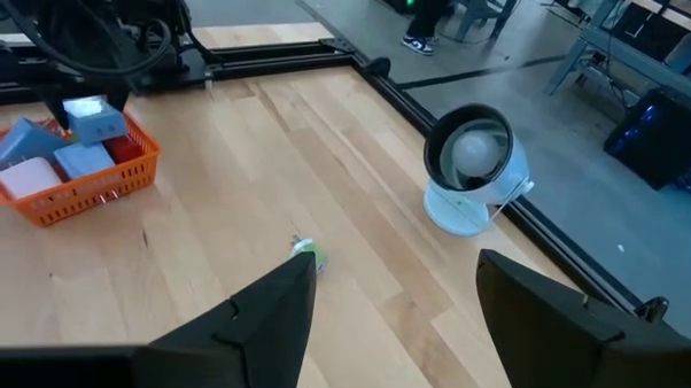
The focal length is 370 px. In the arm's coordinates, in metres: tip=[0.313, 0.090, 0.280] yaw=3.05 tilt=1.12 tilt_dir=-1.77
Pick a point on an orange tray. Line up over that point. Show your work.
Orange tray: pixel (80, 194)
Where the gripper would land: below the image
Gap right in the image ≈ -0.272 m
Gap up in the image ≈ 0.222 m
Image right, in the arm's axes = (cos(yaw), sin(yaw)) = (cos(3.05), sin(3.05)) = (-0.996, 0.091)
Image up, in the arm's axes = (-sin(yaw), cos(yaw)) = (-0.091, -0.996)
Move = gap right · image right + gap up · image up = -0.272 · (-0.996, 0.091) + 0.222 · (-0.091, -0.996) = (0.251, -0.246) m
Target = tip + move = (0.313, 0.090) + (0.251, -0.246) = (0.564, -0.156) m
Distance to move = √(0.251² + (-0.246)²) = 0.351 m
Lined up before the move (within 0.02 m)? 0.351 ≥ 0.02, so no
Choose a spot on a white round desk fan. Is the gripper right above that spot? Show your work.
White round desk fan: pixel (475, 162)
Where the gripper would land: below the image
Gap right in the image ≈ 0.166 m
Gap up in the image ≈ 0.286 m
Image right, in the arm's axes = (cos(yaw), sin(yaw)) = (cos(3.05), sin(3.05)) = (-0.996, 0.091)
Image up, in the arm's axes = (-sin(yaw), cos(yaw)) = (-0.091, -0.996)
Move = gap right · image right + gap up · image up = 0.166 · (-0.996, 0.091) + 0.286 · (-0.091, -0.996) = (-0.191, -0.270) m
Target = tip + move = (0.313, 0.090) + (-0.191, -0.270) = (0.122, -0.180) m
Distance to move = √((-0.191)² + (-0.270)²) = 0.331 m
Lined up (within 0.02 m)? 0.331 ≥ 0.02, so no
